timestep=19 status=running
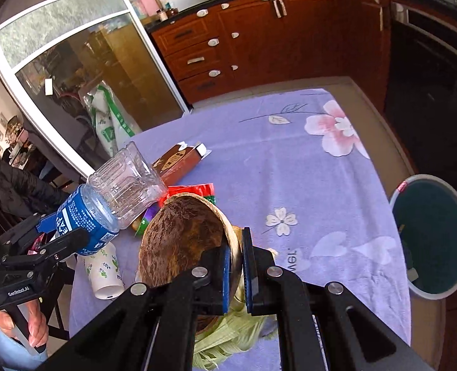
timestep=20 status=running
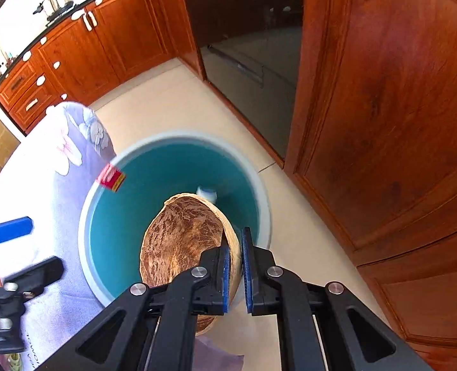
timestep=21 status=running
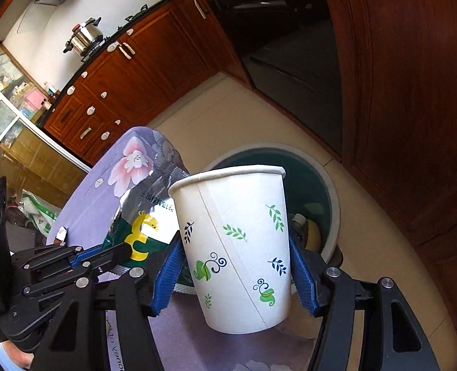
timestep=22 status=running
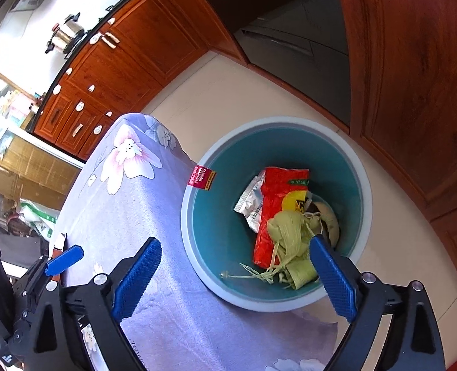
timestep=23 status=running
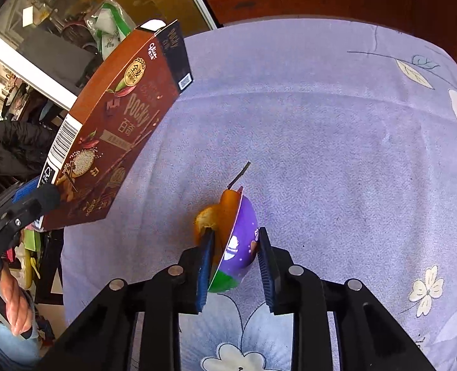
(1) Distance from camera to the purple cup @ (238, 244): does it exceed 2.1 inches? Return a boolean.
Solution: True
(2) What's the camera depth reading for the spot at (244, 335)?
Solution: 4.4 inches
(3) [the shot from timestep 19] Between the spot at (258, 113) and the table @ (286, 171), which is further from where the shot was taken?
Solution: The spot at (258, 113)
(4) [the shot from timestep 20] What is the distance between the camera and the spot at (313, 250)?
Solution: 20.9 inches
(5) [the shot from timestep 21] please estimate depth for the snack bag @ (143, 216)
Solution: 6.8 inches
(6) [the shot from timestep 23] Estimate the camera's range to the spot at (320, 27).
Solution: 6.6 inches
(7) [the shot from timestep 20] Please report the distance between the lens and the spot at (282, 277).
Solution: 2.8 inches
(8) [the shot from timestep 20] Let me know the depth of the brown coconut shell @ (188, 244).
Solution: 6.2 inches
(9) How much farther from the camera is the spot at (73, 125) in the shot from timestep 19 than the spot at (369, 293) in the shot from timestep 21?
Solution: 40.1 inches
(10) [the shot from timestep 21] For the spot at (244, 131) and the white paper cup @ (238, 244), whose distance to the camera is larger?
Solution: The spot at (244, 131)
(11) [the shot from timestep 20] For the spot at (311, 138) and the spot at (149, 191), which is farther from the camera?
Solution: The spot at (311, 138)
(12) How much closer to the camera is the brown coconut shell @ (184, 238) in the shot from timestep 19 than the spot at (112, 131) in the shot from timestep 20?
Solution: 30.5 inches
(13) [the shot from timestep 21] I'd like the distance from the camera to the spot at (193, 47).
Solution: 41.4 inches
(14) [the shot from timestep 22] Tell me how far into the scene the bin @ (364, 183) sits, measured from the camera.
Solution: 6.3 inches
